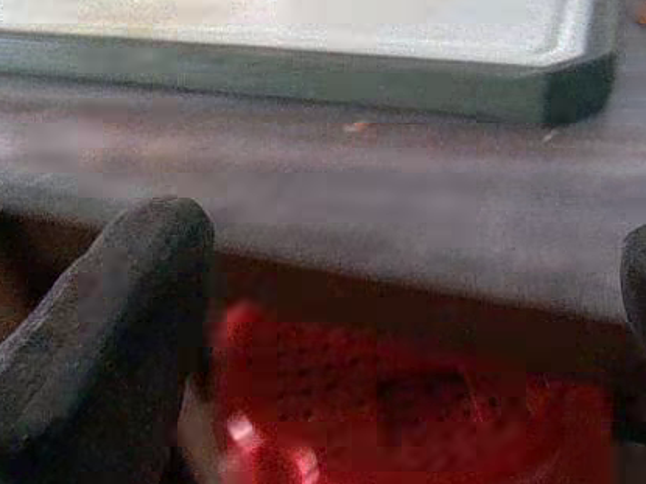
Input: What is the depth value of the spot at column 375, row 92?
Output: 9.0 inches.
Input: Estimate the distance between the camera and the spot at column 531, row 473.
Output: 16.5 inches.
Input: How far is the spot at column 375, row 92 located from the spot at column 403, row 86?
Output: 0.4 inches.
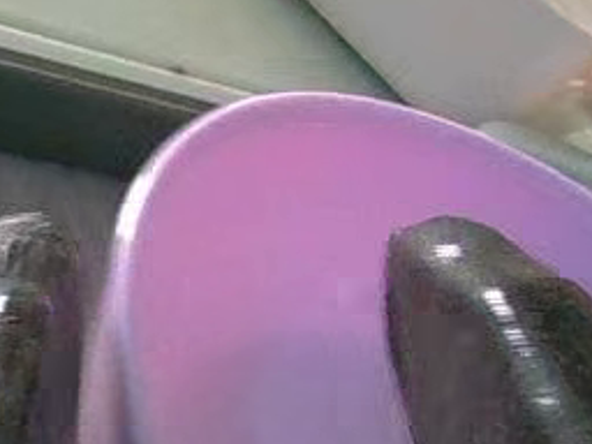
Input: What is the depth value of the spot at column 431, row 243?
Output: 3.8 inches.
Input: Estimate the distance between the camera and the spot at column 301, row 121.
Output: 5.4 inches.
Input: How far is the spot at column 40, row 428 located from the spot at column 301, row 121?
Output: 3.2 inches.
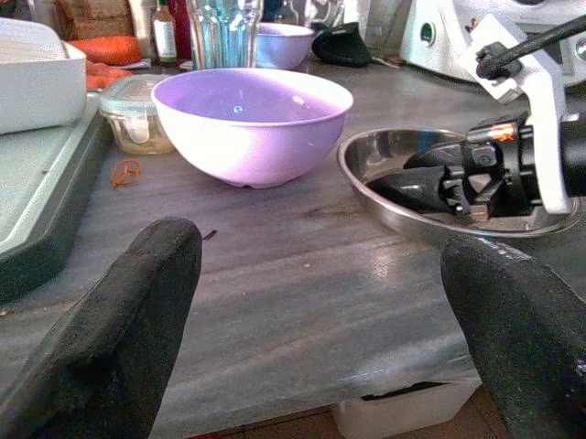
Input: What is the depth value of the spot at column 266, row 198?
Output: 10.1 inches.
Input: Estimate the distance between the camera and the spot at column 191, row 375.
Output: 5.6 inches.
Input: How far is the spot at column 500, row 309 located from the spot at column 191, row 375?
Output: 4.5 inches.
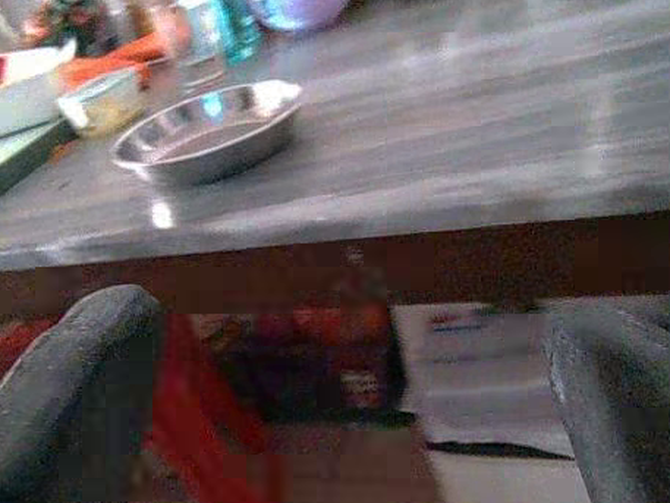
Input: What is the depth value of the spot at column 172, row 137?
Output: 18.7 inches.
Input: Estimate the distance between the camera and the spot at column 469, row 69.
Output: 18.2 inches.
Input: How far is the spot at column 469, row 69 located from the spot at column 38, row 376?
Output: 17.5 inches.
